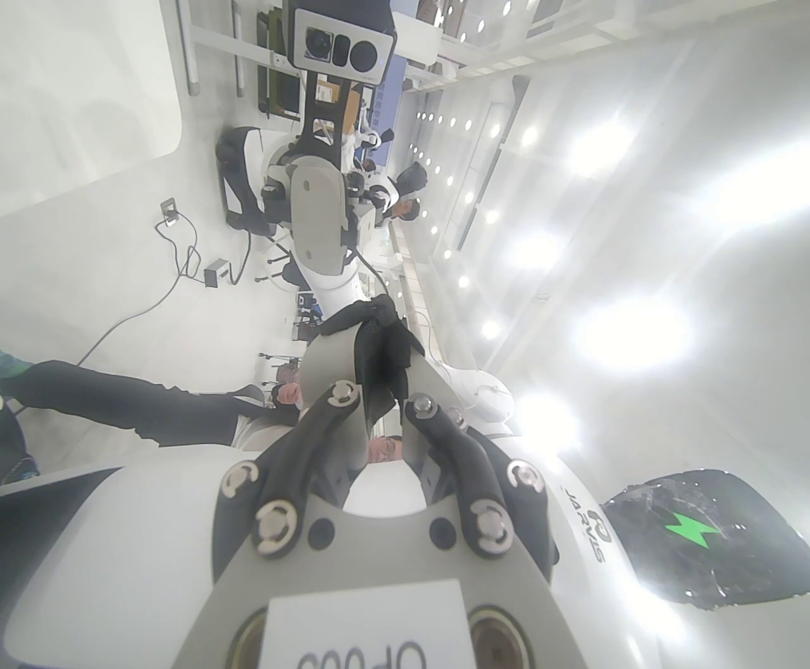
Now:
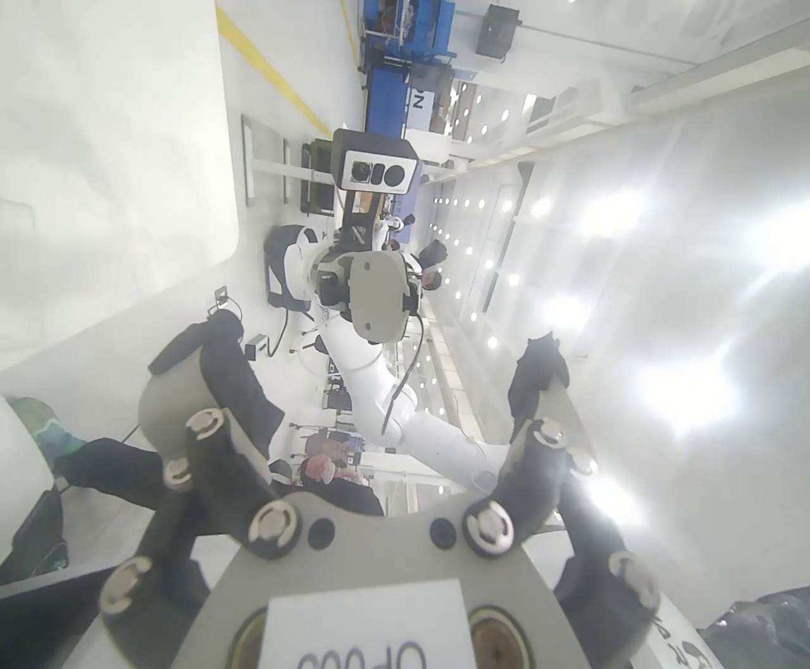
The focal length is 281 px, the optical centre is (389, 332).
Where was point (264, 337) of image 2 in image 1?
[225, 263]
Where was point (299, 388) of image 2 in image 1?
[268, 318]
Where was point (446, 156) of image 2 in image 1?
[434, 57]
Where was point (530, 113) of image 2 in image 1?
[535, 10]
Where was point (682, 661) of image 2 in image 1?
[585, 522]
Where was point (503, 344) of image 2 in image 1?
[474, 284]
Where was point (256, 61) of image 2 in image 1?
out of view
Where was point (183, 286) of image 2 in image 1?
[119, 193]
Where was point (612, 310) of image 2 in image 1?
[579, 253]
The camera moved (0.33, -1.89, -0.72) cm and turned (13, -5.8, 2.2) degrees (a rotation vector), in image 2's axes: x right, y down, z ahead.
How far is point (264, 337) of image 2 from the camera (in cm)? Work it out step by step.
Match in image 1: (225, 263)
Lens distortion: small
Corrected for the turn = (225, 263) rotated by (-13, 5.8, -2.2) degrees = (264, 335)
Shift in y = 335 - 337 = -2 px, too small to triangulate
Estimated depth ≈ 230.1 cm
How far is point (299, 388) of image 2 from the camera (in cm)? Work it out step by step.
Match in image 1: (268, 318)
Lens distortion: small
Corrected for the turn = (268, 318) rotated by (-13, 5.8, -2.2) degrees = (300, 386)
Shift in y = 386 - 388 = -2 px, too small to triangulate
Estimated depth ≈ 344.3 cm
